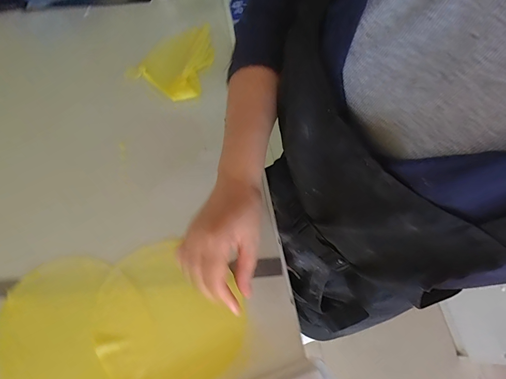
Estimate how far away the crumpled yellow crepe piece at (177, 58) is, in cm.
57.6
